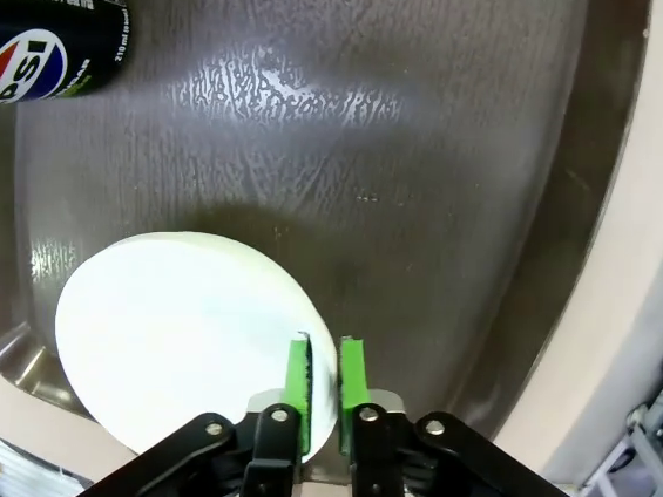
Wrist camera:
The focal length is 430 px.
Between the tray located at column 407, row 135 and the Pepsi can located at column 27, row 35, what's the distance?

13.9 centimetres

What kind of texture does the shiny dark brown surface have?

A streaky, grain-like texture

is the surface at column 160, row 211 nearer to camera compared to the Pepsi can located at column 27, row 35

no

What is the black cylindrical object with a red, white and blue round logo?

A Pepsi can

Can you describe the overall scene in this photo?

A gripper with green-lined fingertips is at the edge of a round white object resting on a shiny dark brown surface with a raised rim. A black can lies in the upper left corner, and pale surfaces are visible beyond the rim.

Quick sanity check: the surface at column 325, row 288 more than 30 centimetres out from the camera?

no

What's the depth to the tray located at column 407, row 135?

16.4 centimetres

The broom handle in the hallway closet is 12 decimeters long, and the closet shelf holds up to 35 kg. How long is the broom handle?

12 decimeters

